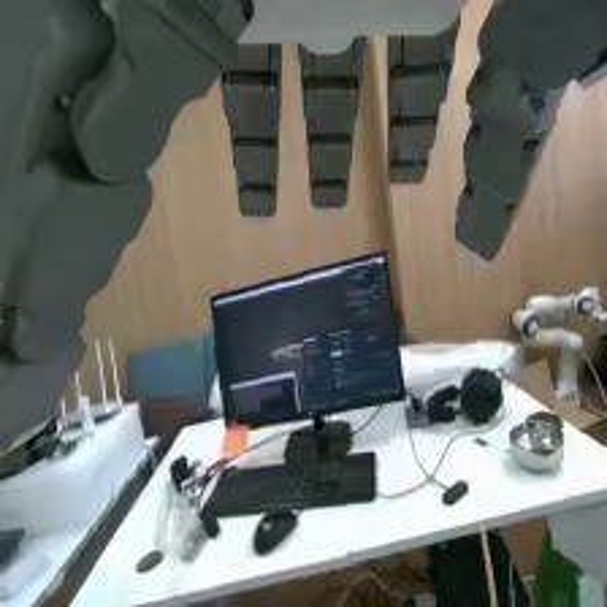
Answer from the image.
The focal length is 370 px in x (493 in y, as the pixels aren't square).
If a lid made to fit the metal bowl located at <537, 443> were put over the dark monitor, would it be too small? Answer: yes
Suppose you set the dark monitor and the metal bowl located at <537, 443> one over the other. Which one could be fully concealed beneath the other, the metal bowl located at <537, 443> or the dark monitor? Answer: the metal bowl
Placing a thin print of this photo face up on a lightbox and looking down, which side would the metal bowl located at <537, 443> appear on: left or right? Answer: right
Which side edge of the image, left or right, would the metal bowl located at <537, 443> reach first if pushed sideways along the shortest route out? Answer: right
